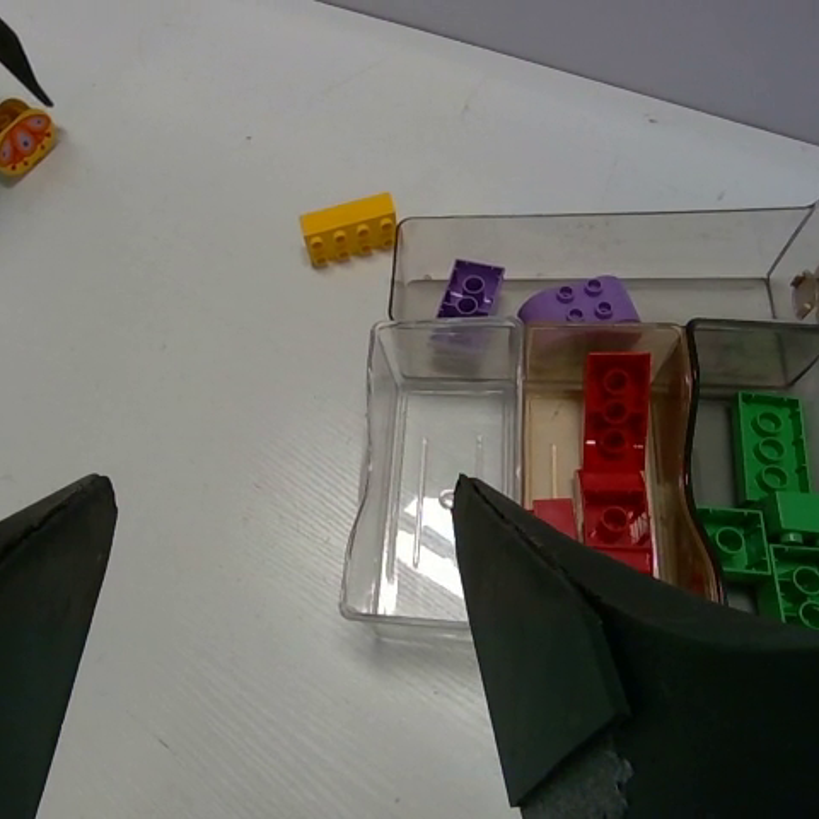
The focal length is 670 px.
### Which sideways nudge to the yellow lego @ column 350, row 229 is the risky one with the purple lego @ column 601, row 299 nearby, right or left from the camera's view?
right

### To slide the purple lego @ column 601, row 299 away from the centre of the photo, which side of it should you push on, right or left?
left

